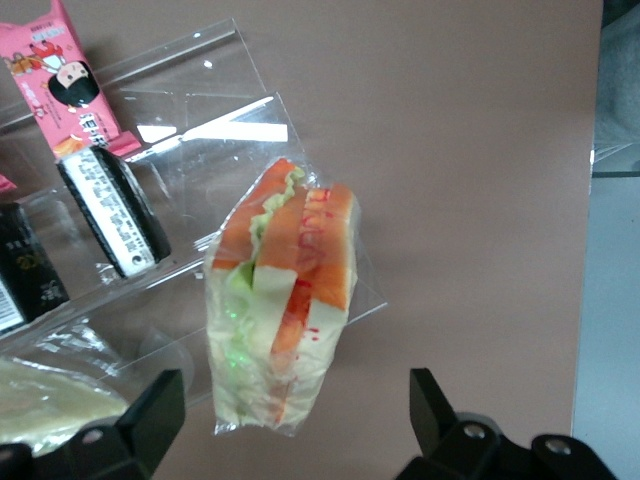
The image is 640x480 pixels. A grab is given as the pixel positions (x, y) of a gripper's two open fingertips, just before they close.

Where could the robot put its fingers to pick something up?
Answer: [[176, 290], [356, 326]]

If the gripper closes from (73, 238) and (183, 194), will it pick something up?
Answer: No

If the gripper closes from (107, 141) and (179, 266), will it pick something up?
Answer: No

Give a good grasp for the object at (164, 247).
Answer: [[77, 228], [169, 186]]

